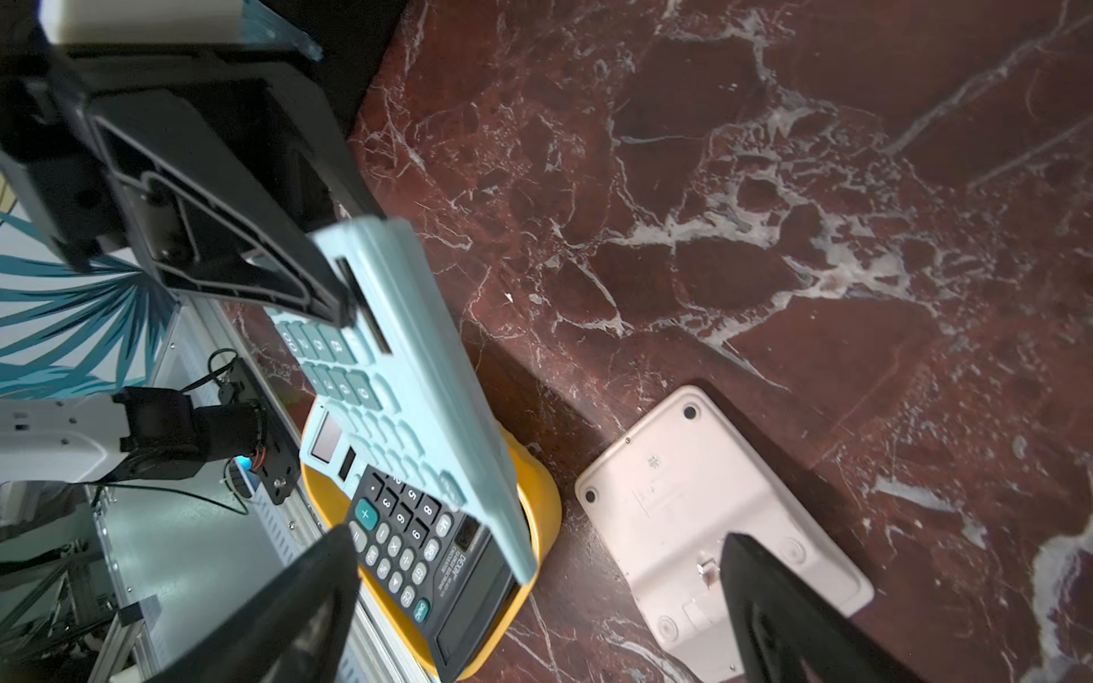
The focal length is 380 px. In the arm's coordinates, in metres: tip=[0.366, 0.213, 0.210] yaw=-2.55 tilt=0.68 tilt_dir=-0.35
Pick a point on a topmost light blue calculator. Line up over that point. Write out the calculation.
Topmost light blue calculator: at (389, 371)
Going straight down, the gripper lands at: (656, 435)
Gap right in the picture ≈ -0.066 m
Gap up in the picture ≈ 0.042 m
Picture right, in the arm's axes = (cos(yaw), sin(yaw)) = (cos(-2.55), sin(-2.55)) = (-0.830, -0.558)
Picture up, in the arm's axes = (-sin(yaw), cos(yaw)) = (0.558, -0.830)
Move = gap right × picture right + gap up × picture up = -0.066 × (-0.830, -0.558) + 0.042 × (0.558, -0.830) = (0.078, 0.002) m
Target = tip + move = (0.366, 0.213) + (0.078, 0.002) = (0.444, 0.215) m
Distance to move = √(0.078² + 0.002²) = 0.078 m
Lined up before moving (within 0.02 m)? 0.078 ≥ 0.02, so no
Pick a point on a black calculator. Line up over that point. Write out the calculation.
Black calculator: at (427, 551)
Going straight down, the gripper lands at: (656, 435)
Gap right in the picture ≈ -0.159 m
Gap up in the picture ≈ -0.084 m
Picture right, in the arm's axes = (cos(yaw), sin(yaw)) = (cos(-2.55), sin(-2.55)) = (-0.830, -0.558)
Picture up, in the arm's axes = (-sin(yaw), cos(yaw)) = (0.558, -0.830)
Move = gap right × picture right + gap up × picture up = -0.159 × (-0.830, -0.558) + (-0.084) × (0.558, -0.830) = (0.085, 0.158) m
Target = tip + move = (0.366, 0.213) + (0.085, 0.158) = (0.451, 0.371) m
Distance to move = √(0.085² + 0.158²) = 0.179 m
Lined up before moving (within 0.02 m)? 0.179 ≥ 0.02, so no
